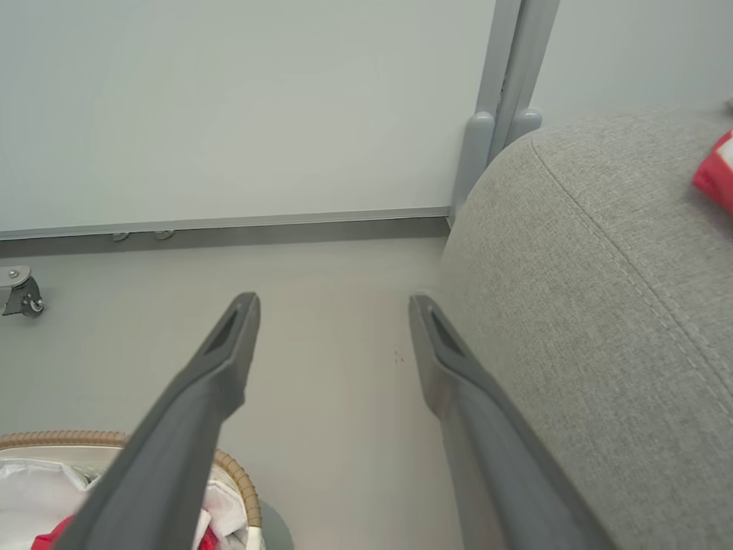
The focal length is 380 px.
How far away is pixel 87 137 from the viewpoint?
1.670 feet

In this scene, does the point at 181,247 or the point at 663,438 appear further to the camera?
the point at 181,247

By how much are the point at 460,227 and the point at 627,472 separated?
229mm

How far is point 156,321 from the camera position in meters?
0.56

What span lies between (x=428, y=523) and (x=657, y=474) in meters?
0.30

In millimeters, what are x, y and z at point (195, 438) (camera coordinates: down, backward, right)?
(31, -66, -32)

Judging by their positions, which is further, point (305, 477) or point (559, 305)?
point (305, 477)

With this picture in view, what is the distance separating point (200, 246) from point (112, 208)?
16.3cm

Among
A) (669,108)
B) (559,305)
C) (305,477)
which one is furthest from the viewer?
(305,477)

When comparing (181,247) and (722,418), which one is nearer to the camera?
(722,418)

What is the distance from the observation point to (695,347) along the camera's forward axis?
0.541 feet

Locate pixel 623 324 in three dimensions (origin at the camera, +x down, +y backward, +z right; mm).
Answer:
(23, -188, 119)

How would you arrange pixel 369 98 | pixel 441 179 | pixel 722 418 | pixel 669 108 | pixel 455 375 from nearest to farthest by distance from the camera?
pixel 455 375, pixel 722 418, pixel 669 108, pixel 369 98, pixel 441 179

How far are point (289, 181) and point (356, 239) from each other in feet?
0.58

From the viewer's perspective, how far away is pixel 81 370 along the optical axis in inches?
19.69

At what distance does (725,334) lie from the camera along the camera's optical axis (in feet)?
0.53

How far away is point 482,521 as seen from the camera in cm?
6.4

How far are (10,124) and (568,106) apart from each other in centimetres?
81.5

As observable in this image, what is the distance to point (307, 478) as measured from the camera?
16.36 inches

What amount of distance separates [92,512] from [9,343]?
2.367 ft

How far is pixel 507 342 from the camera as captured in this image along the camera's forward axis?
0.25 m

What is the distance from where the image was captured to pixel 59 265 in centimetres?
65.7

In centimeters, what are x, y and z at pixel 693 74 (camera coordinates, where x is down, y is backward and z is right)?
(-27.4, -54.1, 44.5)
